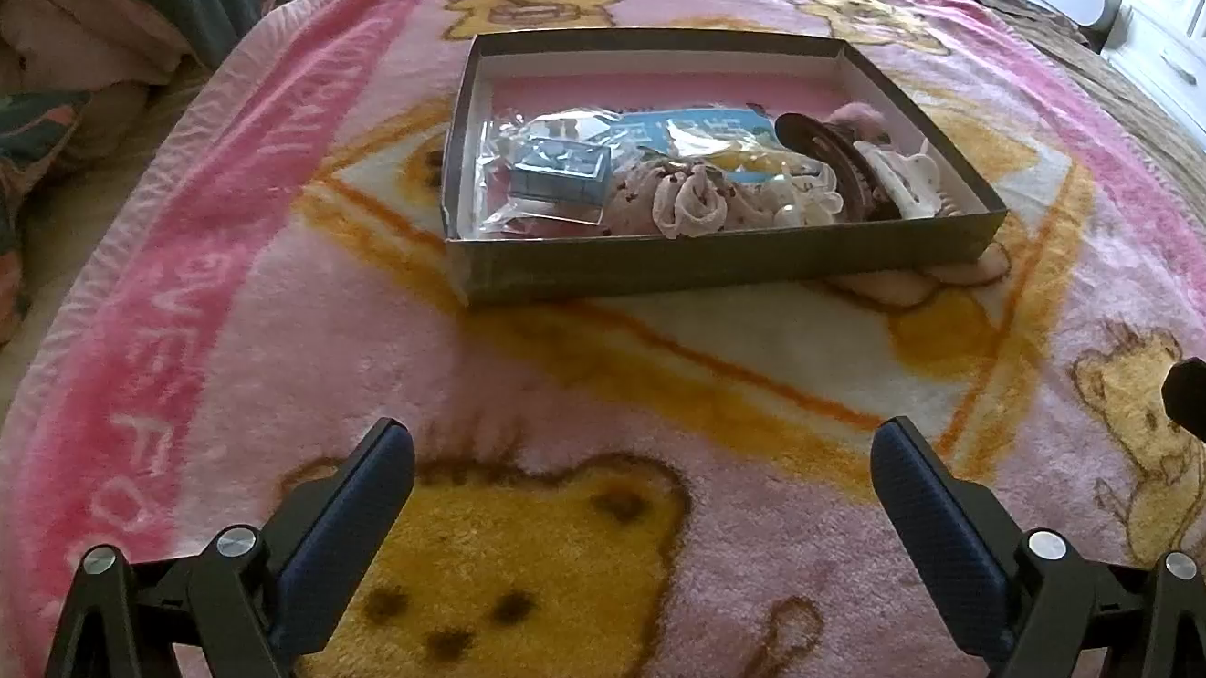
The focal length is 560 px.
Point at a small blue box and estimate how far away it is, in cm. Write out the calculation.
Position in the image: (550, 170)
Edge pixels: (511, 165), (610, 176)
Apparent span = √((610 - 511)² + (176 - 165)²) = 100 px
Real span ≈ 4.4 cm
Distance = focal length · real span / apparent span = 560 · 4.4 / 100 = 24.6 cm
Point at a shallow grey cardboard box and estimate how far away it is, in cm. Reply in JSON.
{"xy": [490, 269], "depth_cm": 23.1}
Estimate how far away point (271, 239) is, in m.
0.274
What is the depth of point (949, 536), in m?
0.075
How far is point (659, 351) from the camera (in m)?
0.235
